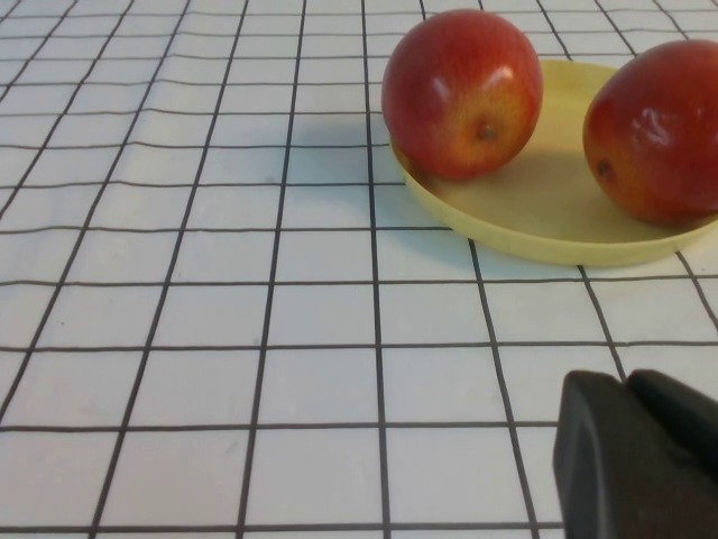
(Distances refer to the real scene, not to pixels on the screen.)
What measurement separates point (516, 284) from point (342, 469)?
12.4 centimetres

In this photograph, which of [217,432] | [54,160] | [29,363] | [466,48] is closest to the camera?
[217,432]

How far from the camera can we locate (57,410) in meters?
0.27

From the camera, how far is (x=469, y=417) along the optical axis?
25.8 cm

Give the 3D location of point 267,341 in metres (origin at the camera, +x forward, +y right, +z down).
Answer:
(0.290, -0.037, 0.027)

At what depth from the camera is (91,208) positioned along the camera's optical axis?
1.197 feet

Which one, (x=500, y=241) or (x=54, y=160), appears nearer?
(x=500, y=241)

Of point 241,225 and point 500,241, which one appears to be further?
point 241,225

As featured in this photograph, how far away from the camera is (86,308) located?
0.31 metres

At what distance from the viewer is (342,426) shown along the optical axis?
25.7 cm

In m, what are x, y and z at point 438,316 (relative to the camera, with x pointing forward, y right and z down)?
(0.299, 0.037, 0.016)

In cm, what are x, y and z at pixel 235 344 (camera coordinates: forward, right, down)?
(29.0, -5.1, 2.8)

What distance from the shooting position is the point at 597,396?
9.9 centimetres

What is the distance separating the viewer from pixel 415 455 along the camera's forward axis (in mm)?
247

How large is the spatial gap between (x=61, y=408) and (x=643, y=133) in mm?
266

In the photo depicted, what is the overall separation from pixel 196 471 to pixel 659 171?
22.6 cm

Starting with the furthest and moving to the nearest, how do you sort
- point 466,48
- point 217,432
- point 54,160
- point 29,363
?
point 54,160 → point 466,48 → point 29,363 → point 217,432

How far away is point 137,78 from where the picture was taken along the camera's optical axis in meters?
0.48

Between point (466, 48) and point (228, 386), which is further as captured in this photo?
point (466, 48)

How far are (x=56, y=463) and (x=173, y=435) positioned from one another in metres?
0.04

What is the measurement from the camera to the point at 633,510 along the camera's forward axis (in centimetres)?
7.0

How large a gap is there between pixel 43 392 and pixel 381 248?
163 mm

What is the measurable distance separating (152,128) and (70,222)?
0.10m
